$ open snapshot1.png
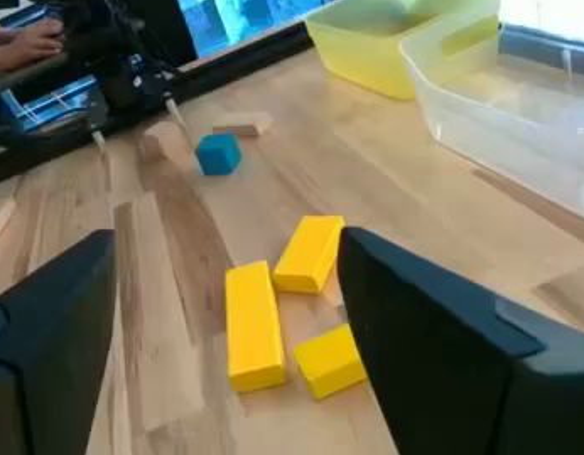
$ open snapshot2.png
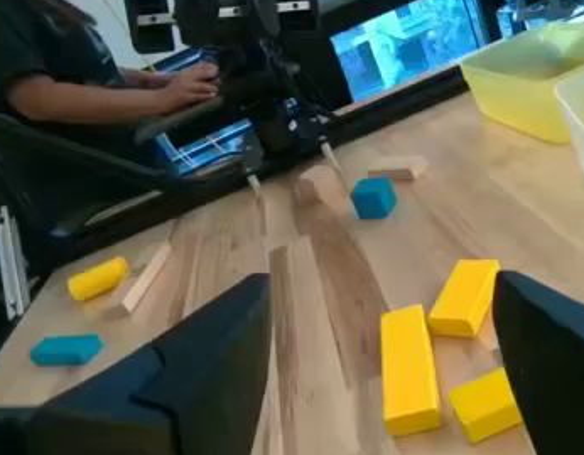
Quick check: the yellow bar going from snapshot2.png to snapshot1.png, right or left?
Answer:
left
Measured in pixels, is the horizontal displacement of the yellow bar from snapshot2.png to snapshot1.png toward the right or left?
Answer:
left
